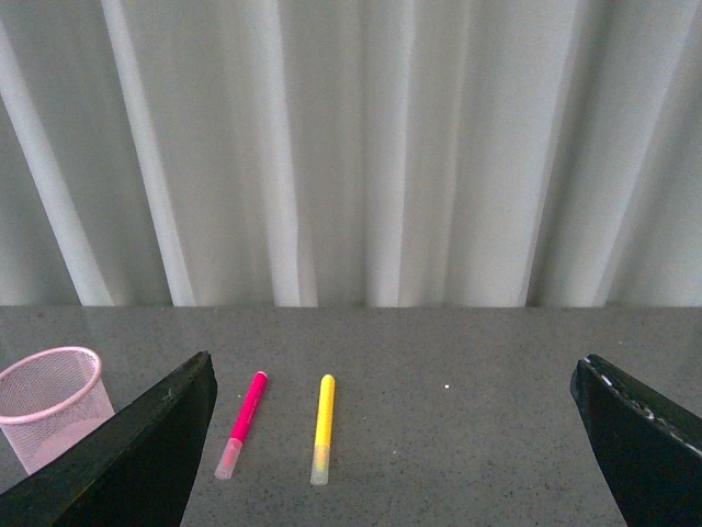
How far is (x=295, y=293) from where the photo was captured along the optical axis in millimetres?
660

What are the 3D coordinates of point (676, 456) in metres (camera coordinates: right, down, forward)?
(0.053, 0.031, 0.071)

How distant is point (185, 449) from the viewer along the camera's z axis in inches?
3.37

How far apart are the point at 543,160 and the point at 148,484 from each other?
1.879 feet

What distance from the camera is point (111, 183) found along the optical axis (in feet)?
1.95

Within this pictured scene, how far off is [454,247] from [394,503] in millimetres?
376

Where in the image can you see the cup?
[49,405]

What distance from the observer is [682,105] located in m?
0.52

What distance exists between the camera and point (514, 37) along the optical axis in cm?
49.3

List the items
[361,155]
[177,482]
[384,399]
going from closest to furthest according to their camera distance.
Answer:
[177,482] < [384,399] < [361,155]

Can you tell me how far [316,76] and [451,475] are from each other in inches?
18.35

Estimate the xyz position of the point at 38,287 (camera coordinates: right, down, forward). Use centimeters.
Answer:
(-49.6, 2.9, 68.7)

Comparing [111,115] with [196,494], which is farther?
[111,115]

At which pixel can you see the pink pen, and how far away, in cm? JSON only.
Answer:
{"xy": [242, 422], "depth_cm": 44.9}

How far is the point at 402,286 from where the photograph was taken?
2.124ft

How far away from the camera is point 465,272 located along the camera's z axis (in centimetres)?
66.0

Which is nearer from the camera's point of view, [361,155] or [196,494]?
[196,494]

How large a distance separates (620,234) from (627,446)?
1.968 feet

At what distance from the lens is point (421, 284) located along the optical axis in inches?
26.49
